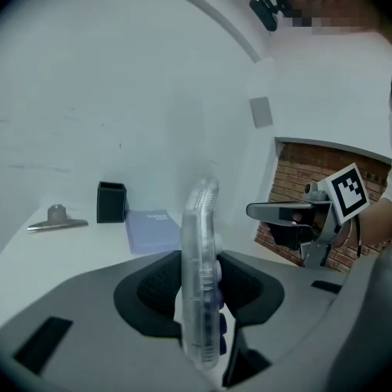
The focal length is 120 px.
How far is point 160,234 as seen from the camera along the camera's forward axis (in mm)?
359

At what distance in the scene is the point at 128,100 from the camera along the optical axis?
313mm

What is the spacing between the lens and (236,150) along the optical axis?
0.750m

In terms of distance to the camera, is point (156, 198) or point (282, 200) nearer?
point (156, 198)

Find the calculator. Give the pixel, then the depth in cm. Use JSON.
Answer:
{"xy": [201, 260], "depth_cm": 7.4}

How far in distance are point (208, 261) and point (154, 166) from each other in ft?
1.498

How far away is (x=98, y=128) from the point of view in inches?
11.43

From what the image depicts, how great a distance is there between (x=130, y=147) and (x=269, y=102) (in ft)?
3.052

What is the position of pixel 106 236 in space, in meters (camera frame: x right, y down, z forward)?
(-0.252, 0.116, 0.271)

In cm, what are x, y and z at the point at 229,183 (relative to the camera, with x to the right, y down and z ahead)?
(23.9, -9.1, 80.6)

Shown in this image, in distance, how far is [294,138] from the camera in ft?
2.145

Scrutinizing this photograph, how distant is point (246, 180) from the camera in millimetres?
881

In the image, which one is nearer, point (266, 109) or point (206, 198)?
point (206, 198)

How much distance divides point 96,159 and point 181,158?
0.347 m

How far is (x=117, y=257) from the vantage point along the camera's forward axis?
0.223 metres

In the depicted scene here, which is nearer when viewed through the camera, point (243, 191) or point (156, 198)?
point (156, 198)

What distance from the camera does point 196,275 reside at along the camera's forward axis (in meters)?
0.072

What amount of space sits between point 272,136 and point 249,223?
73.6 centimetres
